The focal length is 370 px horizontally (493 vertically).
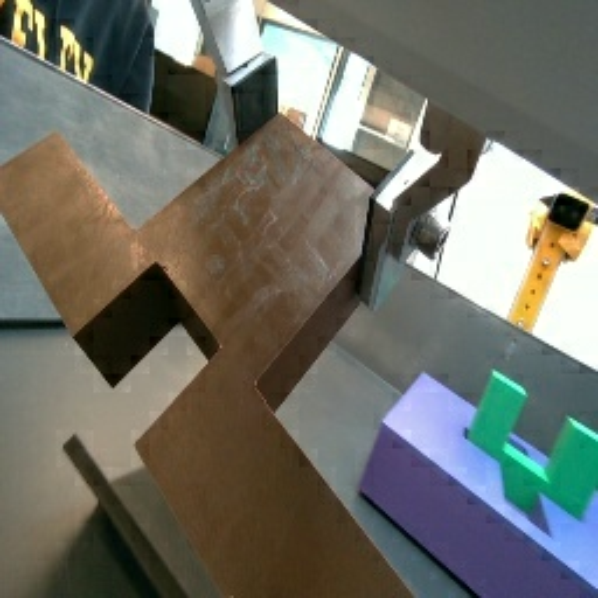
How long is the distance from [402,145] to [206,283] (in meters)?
2.75

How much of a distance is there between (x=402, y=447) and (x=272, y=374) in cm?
22.3

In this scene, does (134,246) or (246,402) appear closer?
(246,402)

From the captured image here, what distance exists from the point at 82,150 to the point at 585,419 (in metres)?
0.66

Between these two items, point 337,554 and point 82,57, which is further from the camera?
point 82,57

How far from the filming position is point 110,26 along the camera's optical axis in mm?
655

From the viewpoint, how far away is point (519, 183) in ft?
3.75

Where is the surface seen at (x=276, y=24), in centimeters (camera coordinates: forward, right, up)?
(319.1, -13.8, 181.4)

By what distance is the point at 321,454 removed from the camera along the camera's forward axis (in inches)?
13.16

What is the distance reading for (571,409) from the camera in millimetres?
493

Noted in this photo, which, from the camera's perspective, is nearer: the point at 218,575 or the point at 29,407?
the point at 218,575

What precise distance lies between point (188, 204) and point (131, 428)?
17.4 centimetres

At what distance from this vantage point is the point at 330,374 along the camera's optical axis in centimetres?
50.8

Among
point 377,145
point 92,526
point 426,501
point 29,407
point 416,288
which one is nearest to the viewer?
point 92,526

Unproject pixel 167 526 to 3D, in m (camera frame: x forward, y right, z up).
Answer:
(0.193, -0.067, -0.091)

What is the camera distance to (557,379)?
504mm

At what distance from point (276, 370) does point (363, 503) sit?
0.776 feet

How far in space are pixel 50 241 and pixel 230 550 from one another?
0.09m

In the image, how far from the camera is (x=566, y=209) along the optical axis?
0.52 metres

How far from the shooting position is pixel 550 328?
1059 millimetres

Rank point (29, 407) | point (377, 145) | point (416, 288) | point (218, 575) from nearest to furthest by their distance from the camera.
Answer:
point (218, 575), point (29, 407), point (416, 288), point (377, 145)

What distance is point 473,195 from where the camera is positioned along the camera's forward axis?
1.20 meters

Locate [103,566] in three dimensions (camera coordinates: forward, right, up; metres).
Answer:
(0.169, -0.088, -0.094)
